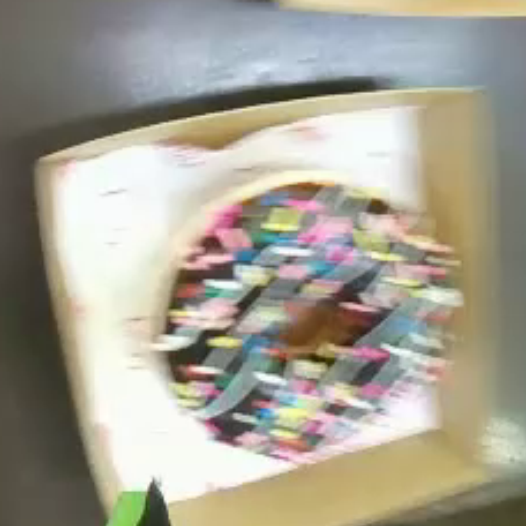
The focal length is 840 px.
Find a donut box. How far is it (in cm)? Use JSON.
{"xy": [268, 271], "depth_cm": 24.1}
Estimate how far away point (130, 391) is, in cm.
27.0
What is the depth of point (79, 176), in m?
0.245
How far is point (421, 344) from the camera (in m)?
0.266
